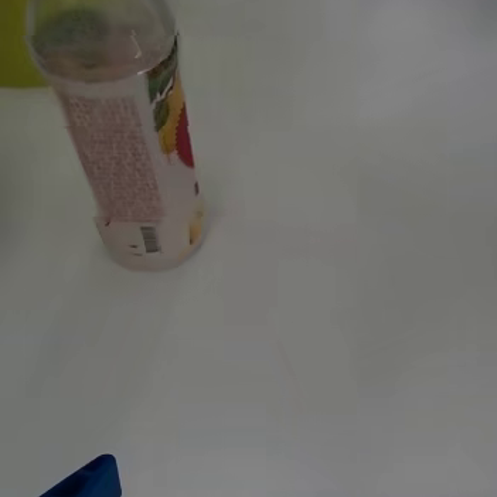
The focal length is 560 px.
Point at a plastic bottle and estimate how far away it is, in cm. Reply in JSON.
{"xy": [121, 80], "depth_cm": 25.2}
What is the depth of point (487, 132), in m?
0.465
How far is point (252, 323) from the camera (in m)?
0.348
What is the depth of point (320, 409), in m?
0.321
